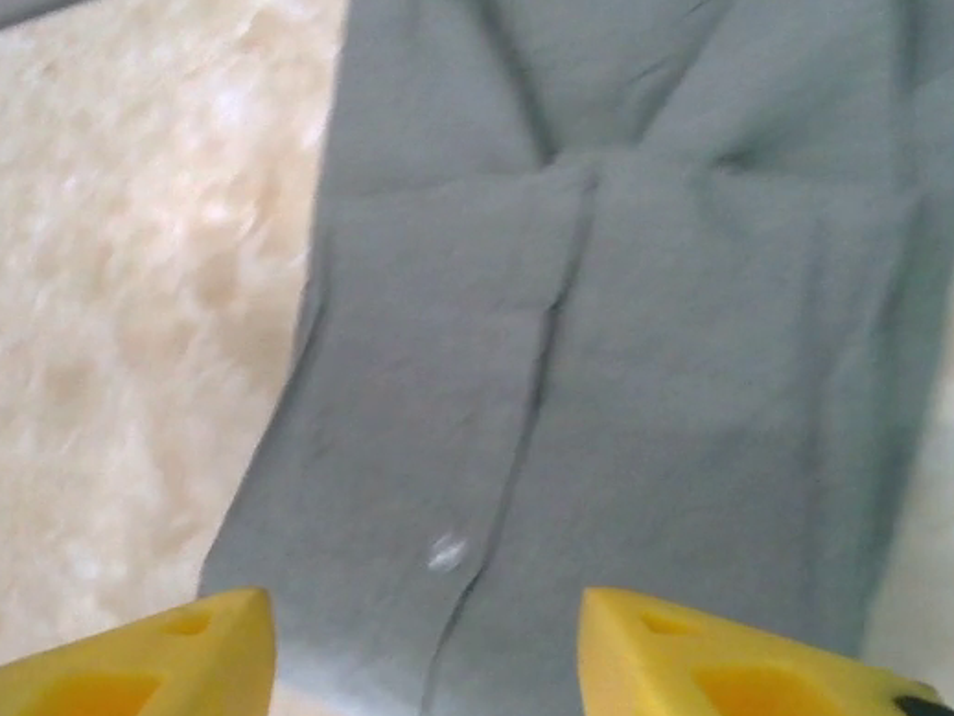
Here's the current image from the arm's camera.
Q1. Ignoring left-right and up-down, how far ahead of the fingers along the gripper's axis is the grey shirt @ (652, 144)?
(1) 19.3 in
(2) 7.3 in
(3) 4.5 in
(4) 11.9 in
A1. 2

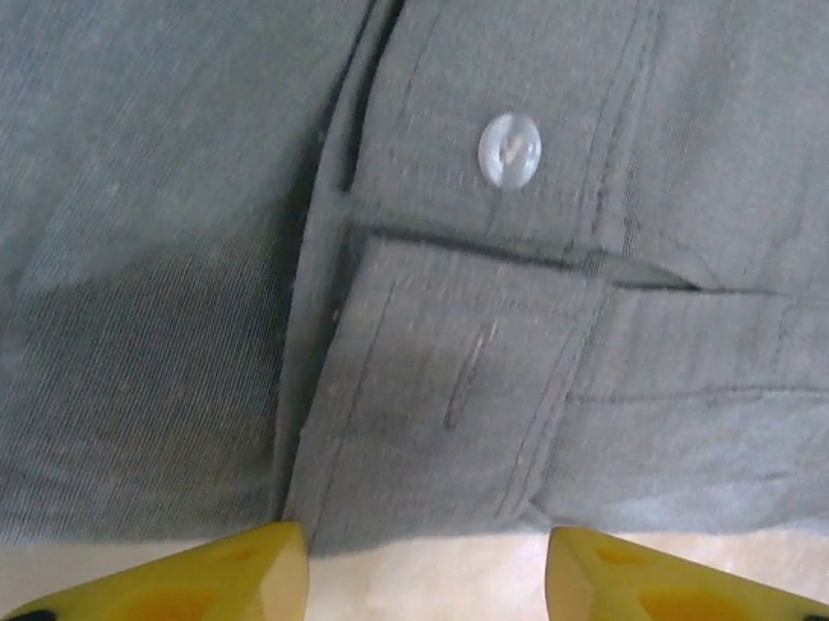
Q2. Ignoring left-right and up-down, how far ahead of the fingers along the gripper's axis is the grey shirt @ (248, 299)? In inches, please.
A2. 0.6 in

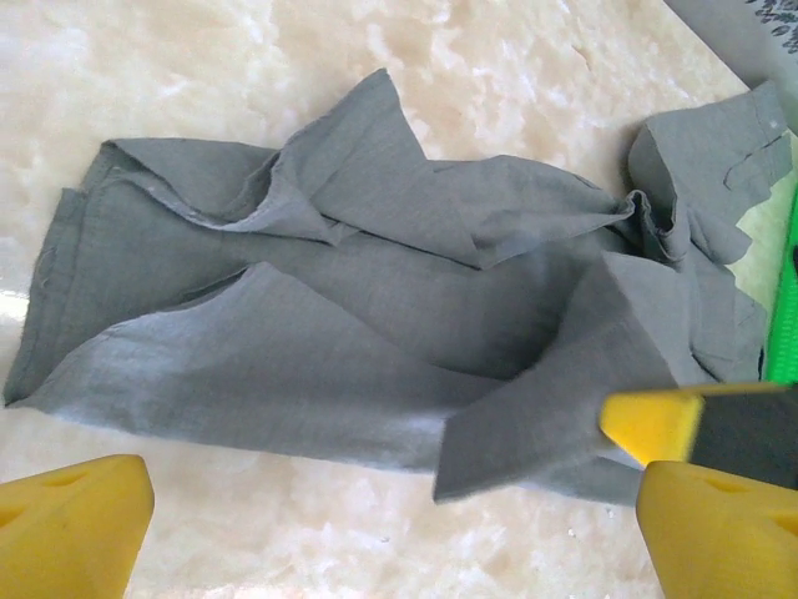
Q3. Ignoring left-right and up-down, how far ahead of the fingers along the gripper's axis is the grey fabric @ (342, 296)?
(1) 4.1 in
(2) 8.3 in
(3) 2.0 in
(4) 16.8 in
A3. 2

